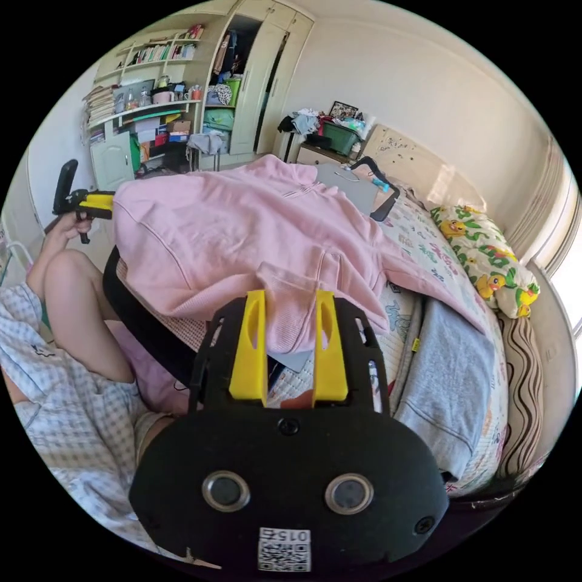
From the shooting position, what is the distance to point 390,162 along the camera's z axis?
142.2 centimetres

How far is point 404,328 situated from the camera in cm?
31.6

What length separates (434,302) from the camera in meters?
0.313

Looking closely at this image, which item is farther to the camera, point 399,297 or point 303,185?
point 303,185

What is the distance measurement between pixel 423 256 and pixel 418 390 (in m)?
0.554

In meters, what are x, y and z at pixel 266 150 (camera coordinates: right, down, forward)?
(-0.349, -2.210, 2.071)

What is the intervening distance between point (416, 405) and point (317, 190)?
66.8cm

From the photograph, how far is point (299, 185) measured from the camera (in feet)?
1.729

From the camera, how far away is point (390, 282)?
0.385 metres

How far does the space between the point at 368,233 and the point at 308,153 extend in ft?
5.637

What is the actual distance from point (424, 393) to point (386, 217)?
73.2cm

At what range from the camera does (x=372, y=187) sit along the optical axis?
39.67 inches

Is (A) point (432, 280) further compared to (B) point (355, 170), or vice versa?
(B) point (355, 170)

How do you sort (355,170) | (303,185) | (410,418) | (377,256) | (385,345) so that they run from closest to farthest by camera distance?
(410,418), (385,345), (377,256), (303,185), (355,170)

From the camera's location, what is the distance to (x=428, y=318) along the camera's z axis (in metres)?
0.295

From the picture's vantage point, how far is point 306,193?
504 millimetres

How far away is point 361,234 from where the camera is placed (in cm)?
44.2

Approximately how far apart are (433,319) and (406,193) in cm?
168.3

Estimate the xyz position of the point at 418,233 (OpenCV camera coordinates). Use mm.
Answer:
(655, -314, 700)

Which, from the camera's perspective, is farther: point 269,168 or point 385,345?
point 269,168

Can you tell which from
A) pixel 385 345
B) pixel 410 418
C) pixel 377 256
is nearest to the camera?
pixel 410 418

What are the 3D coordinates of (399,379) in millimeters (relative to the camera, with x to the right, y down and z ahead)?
(189, 143, 241)

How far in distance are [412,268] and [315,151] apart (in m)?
1.833
